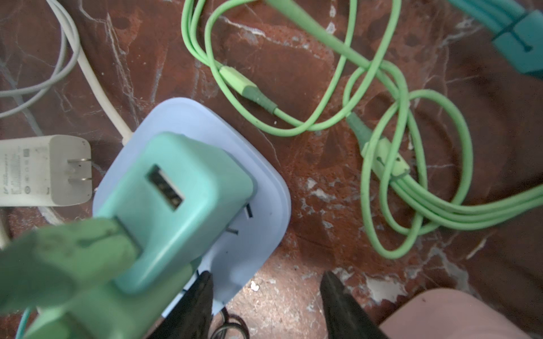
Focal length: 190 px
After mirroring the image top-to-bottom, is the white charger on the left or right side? Left.
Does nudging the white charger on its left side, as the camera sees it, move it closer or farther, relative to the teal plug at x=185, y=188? Closer.
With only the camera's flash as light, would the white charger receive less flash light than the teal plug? Yes.
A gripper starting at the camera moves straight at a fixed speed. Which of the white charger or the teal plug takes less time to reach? The teal plug.
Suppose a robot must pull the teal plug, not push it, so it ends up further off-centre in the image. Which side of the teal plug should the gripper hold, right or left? Left.
